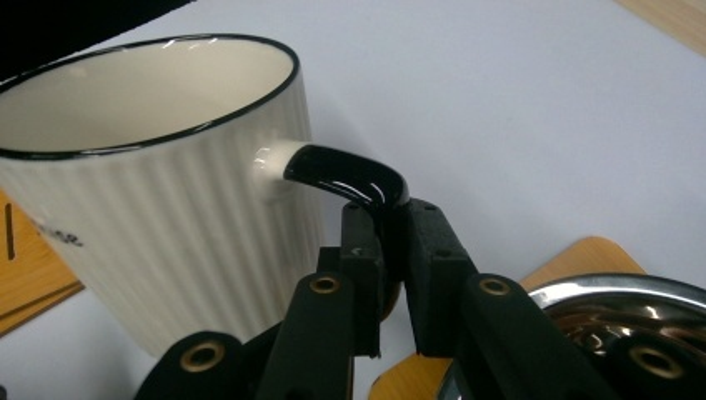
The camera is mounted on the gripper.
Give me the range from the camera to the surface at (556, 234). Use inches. 7.1 inches
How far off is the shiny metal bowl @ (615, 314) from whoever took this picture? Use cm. 12.1 centimeters
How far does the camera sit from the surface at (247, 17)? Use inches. 10.6 inches
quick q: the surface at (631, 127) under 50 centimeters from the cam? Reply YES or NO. YES
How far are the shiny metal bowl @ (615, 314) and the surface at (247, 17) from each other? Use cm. 28.4 centimeters
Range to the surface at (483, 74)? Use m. 0.230 meters
